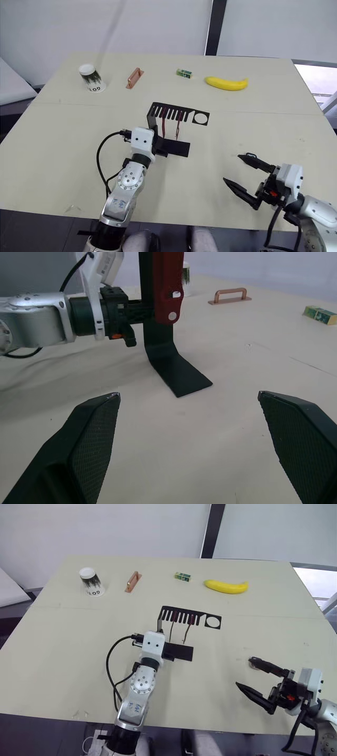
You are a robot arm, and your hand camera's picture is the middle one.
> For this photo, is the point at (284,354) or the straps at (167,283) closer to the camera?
the straps at (167,283)
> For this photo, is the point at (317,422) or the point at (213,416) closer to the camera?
the point at (317,422)
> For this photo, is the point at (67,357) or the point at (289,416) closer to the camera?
the point at (289,416)
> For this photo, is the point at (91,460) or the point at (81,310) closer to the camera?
the point at (91,460)
